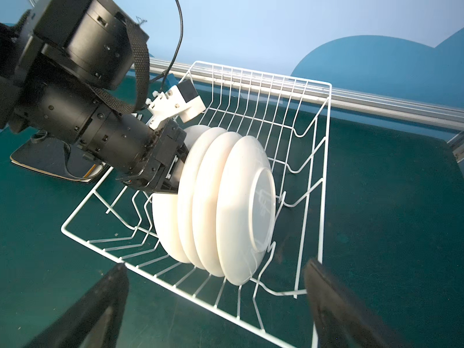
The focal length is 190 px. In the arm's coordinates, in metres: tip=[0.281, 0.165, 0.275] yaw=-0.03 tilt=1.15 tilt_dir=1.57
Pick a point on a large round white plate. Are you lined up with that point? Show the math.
Large round white plate: at (246, 190)
Where the gripper would land, going straight down: (219, 309)
Gap right in the picture ≈ 0.038 m
Gap up in the picture ≈ 0.102 m
Picture right, in the arm's axes = (cos(yaw), sin(yaw)) = (cos(-0.03), sin(-0.03)) = (1.000, -0.030)
Picture up, in the arm's axes = (-sin(yaw), cos(yaw)) = (0.030, 1.000)
Move = gap right · picture right + gap up · picture up = 0.038 · (1.000, -0.030) + 0.102 · (0.030, 1.000) = (0.041, 0.101) m
Target = tip + move = (0.281, 0.165) + (0.041, 0.101) = (0.322, 0.266) m
Distance to move = √(0.041² + 0.101²) = 0.109 m
Lined up (within 0.02 m)? 0.109 ≥ 0.02, so no
